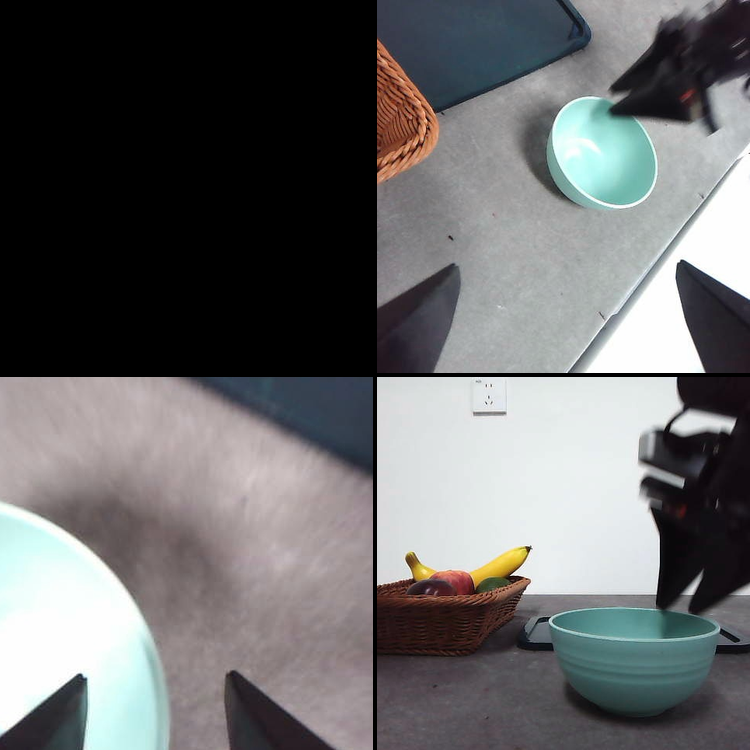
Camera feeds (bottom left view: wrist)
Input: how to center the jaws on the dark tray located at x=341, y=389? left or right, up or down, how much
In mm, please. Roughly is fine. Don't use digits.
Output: sixty-three millimetres to the right / seventy millimetres up
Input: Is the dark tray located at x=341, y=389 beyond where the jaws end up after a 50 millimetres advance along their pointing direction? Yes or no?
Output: yes
